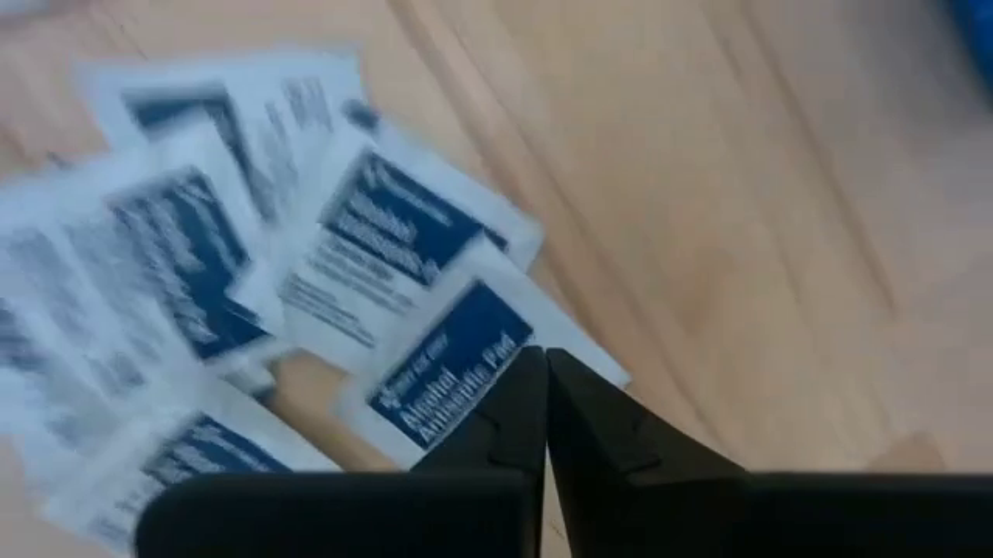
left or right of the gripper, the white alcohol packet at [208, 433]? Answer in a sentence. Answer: To bring the tool in line with the white alcohol packet at [208, 433], nudge it left.
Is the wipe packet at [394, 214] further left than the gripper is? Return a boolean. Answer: true
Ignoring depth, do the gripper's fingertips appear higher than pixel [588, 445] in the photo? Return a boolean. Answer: True.
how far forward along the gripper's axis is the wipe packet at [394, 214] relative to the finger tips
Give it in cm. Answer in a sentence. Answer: To be level with the wipe packet at [394, 214], the gripper must still advance 1.0cm.
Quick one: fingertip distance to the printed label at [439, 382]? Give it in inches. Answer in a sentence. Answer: Measured at the fingertips, my distance to the printed label at [439, 382] is 0.9in.
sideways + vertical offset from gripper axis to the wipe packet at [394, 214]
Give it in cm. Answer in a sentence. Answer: The alignment correction needed for the wipe packet at [394, 214] in the tool frame is 3.2cm to the left and 3.1cm up.
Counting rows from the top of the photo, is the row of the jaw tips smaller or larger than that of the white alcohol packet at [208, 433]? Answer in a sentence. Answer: The row number is smaller for the jaw tips.
